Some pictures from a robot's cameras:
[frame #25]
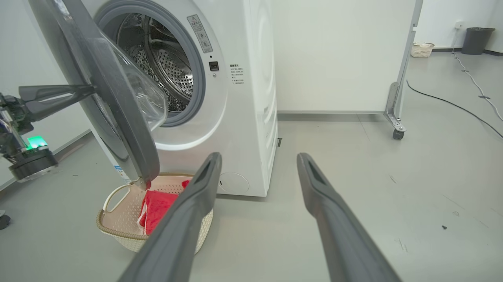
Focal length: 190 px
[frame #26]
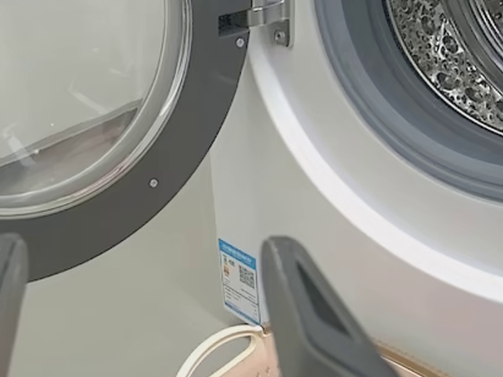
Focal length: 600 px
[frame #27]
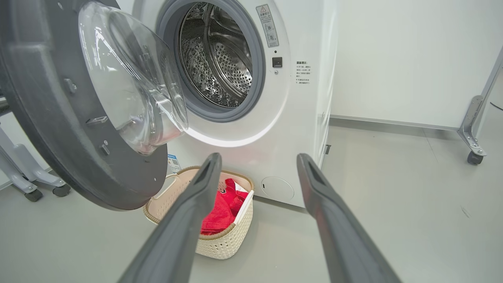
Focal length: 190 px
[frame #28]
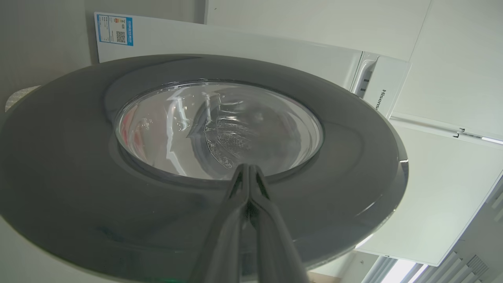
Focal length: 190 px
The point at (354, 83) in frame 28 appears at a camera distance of 14.8 inches.
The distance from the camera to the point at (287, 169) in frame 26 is 23.3 inches.
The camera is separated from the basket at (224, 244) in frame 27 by 17.2 inches.
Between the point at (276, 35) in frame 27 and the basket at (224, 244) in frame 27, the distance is 17.9 inches.
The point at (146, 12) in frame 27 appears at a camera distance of 17.0 inches.
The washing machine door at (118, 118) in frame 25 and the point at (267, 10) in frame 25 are 20.2 inches apart.
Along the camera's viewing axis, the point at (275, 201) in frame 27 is 25.3 inches out.
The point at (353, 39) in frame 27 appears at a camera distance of 30.0 inches.
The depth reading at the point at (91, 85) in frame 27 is 8.6 inches.
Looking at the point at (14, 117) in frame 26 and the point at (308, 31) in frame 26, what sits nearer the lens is the point at (14, 117) in frame 26.
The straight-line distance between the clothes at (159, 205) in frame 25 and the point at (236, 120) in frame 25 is 12.4 inches.
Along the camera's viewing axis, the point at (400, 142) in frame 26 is 20.3 inches out.
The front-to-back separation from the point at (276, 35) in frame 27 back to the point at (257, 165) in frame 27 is 7.7 inches.
